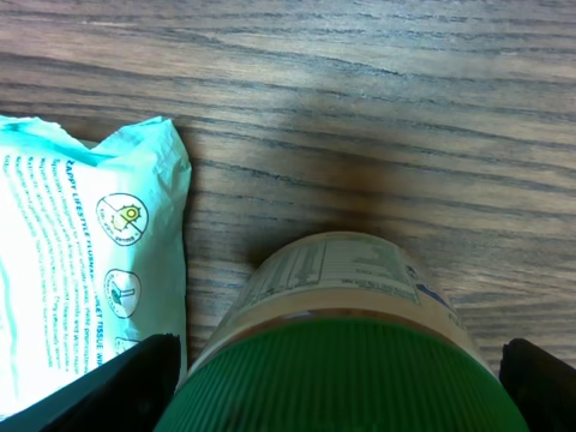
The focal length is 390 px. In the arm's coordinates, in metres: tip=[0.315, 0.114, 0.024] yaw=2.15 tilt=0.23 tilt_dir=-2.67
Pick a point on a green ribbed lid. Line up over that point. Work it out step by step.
Green ribbed lid: at (346, 372)
Spot straight below the gripper: (339, 302)
Gap right in the picture: about 0.000 m
Gap up in the picture: about 0.016 m, after correcting for the viewing angle (in raw pixels, the point is below the landing spot)
Picture right, in the arm's axes = (cos(yaw), sin(yaw)) = (cos(2.15), sin(2.15)) = (-0.547, 0.837)
Picture up, in the arm's axes = (-sin(yaw), cos(yaw)) = (-0.837, -0.547)
Move = gap right * picture right + gap up * picture up = 0.000 * (-0.547, 0.837) + 0.016 * (-0.837, -0.547) = (-0.013, -0.009) m
Goal = tip + move = (0.315, 0.114) + (-0.013, -0.009) = (0.302, 0.105) m
Length of the move = sqrt((-0.013)^2 + (-0.009)^2) = 0.016 m
Already lined up (within 0.02 m)? 0.016 < 0.02, so yes
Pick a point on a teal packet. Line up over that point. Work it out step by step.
Teal packet: at (59, 240)
Spot straight below the gripper: (339, 302)
Gap right in the picture: about -0.071 m
Gap up in the picture: about 0.026 m
Picture right, in the arm's axes = (cos(yaw), sin(yaw)) = (cos(2.15), sin(2.15)) = (-0.547, 0.837)
Picture up, in the arm's axes = (-sin(yaw), cos(yaw)) = (-0.837, -0.547)
Move = gap right * picture right + gap up * picture up = -0.071 * (-0.547, 0.837) + 0.026 * (-0.837, -0.547) = (0.017, -0.074) m
Goal = tip + move = (0.315, 0.114) + (0.017, -0.074) = (0.332, 0.040) m
Length of the move = sqrt(0.017^2 + (-0.074)^2) = 0.076 m
Already lined up (within 0.02 m)? 0.076 >= 0.02, so no
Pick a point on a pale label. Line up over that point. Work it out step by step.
Pale label: at (335, 270)
Spot straight below the gripper: (339, 302)
Gap right in the picture: about -0.002 m
Gap up in the picture: about 0.021 m
Picture right, in the arm's axes = (cos(yaw), sin(yaw)) = (cos(2.15), sin(2.15)) = (-0.547, 0.837)
Picture up, in the arm's axes = (-sin(yaw), cos(yaw)) = (-0.837, -0.547)
Move = gap right * picture right + gap up * picture up = -0.002 * (-0.547, 0.837) + 0.021 * (-0.837, -0.547) = (-0.016, -0.013) m
Goal = tip + move = (0.315, 0.114) + (-0.016, -0.013) = (0.299, 0.101) m
Length of the move = sqrt((-0.016)^2 + (-0.013)^2) = 0.021 m
Already lined up (within 0.02 m)? 0.021 >= 0.02, so no
